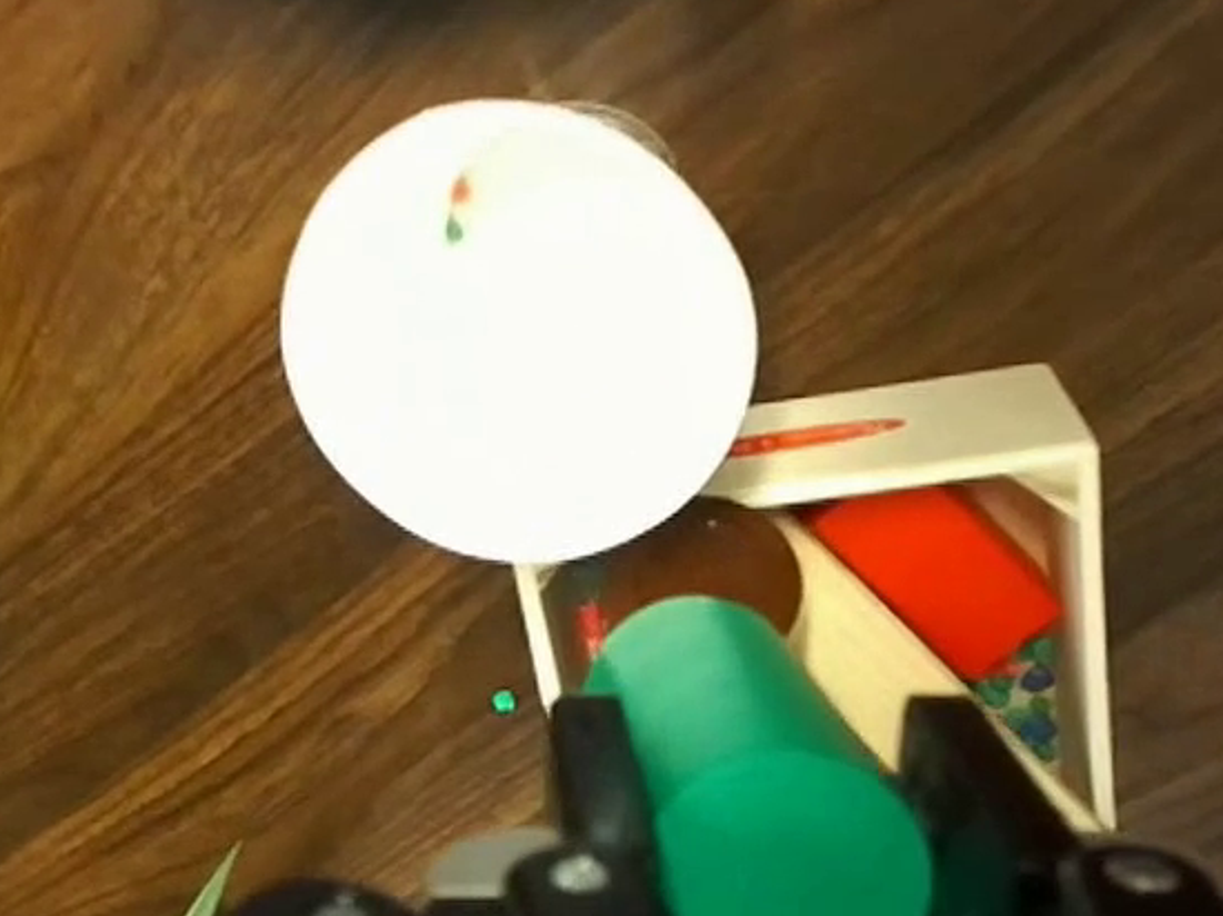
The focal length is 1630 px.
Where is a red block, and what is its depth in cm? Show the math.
Pixel: (921, 543)
Endpoints: (893, 610), (986, 517)
Size in pixels = √((986 - 893)² + (610 - 517)²) = 132 px
Real size ≈ 3.2 cm
Distance from the camera = focal length · real size / size in pixels = 1630 · 3.2 / 132 = 39.5 cm
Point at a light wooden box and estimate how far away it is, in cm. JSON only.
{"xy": [979, 432], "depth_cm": 36.9}
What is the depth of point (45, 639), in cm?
48.4
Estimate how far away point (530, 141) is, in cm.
29.3
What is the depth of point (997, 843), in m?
0.138
